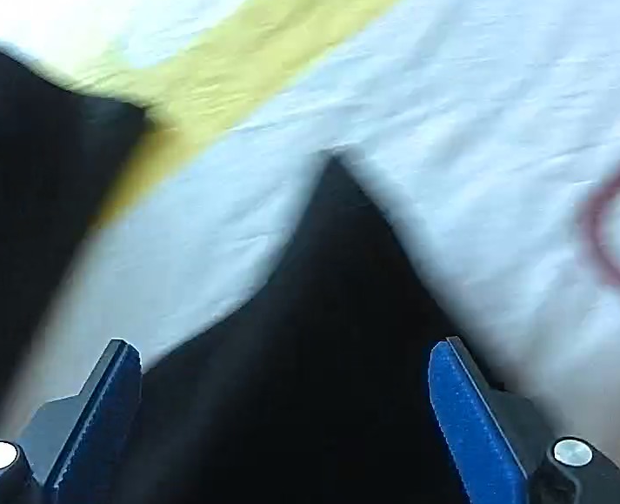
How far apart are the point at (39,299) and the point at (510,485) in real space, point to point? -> 250 millimetres
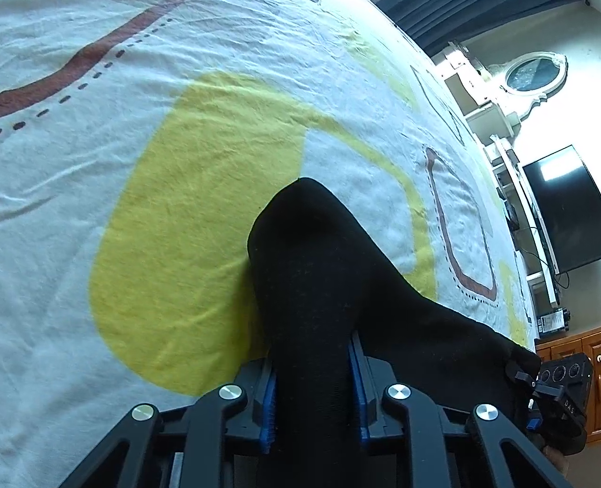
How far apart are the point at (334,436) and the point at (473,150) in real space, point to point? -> 1011 millimetres
